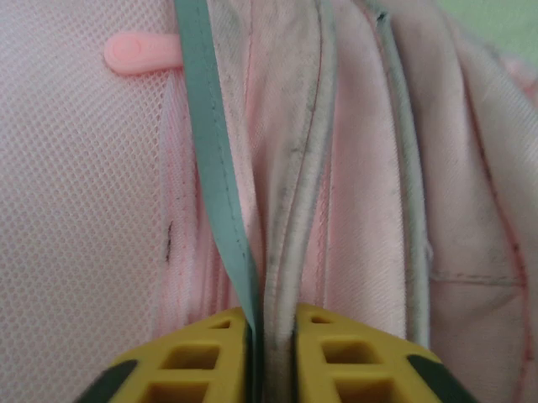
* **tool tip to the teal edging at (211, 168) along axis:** 1.1 centimetres
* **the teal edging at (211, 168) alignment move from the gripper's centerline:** 1.5 centimetres to the left, then 4.2 centimetres up
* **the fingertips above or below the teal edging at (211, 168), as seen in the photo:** below
